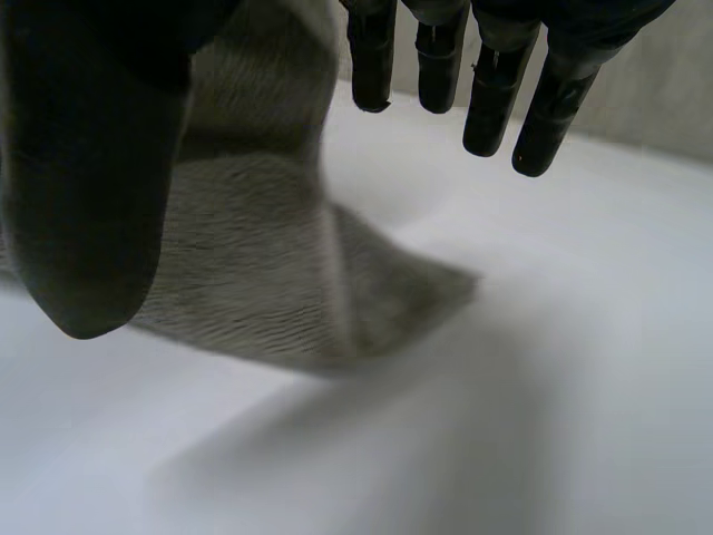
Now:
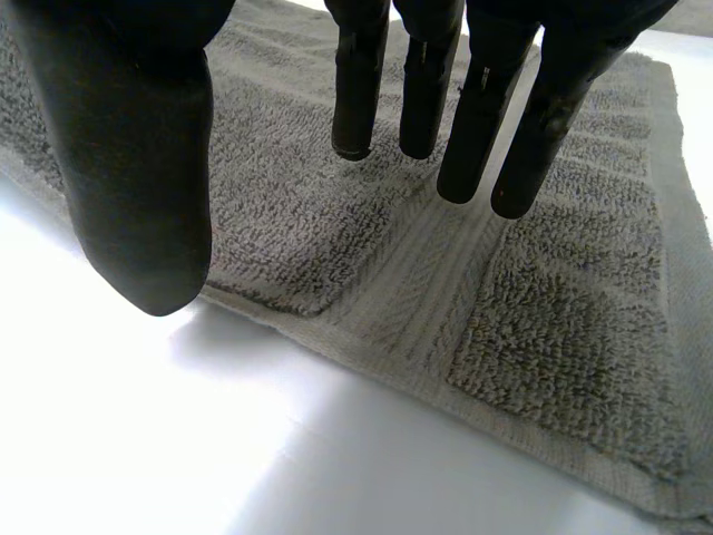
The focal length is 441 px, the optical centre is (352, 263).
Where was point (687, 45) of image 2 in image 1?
out of view
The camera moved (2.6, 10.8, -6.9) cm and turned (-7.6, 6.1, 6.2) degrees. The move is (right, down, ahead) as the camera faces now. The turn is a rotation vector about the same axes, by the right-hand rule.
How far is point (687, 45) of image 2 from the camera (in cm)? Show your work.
Match in image 1: out of view, so can't triangulate
Depth ≈ 51.8 cm
